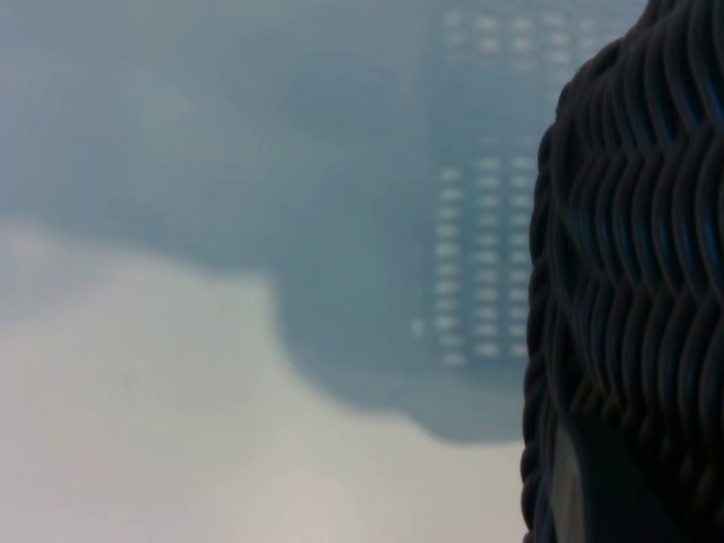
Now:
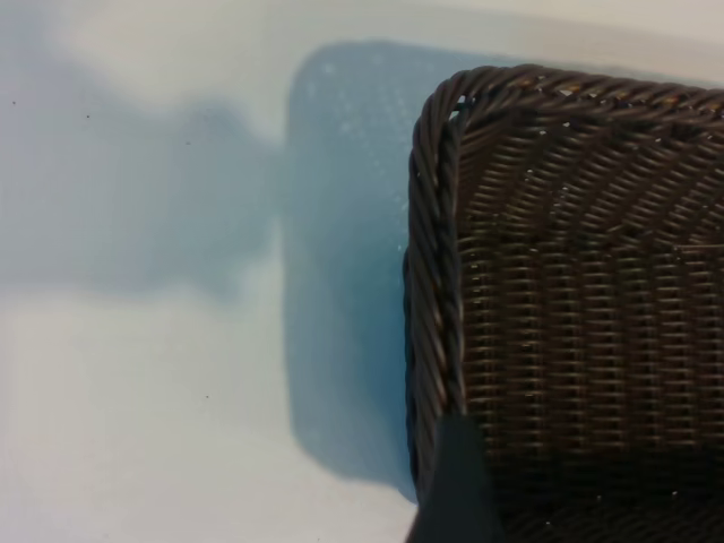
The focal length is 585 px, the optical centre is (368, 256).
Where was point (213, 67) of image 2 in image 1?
out of view
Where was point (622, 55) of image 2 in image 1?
out of view
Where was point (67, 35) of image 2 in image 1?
out of view
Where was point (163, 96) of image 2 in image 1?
out of view
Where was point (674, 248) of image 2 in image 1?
out of view
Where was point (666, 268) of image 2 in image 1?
out of view
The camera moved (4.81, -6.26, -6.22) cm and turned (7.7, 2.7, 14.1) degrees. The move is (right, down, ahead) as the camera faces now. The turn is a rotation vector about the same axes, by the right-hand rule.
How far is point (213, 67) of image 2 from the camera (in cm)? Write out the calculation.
In image 1: out of view, so can't triangulate
Depth by eye ~ 28.6 cm
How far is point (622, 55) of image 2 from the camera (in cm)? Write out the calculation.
In image 1: out of view, so can't triangulate
Depth by eye ~ 36.3 cm
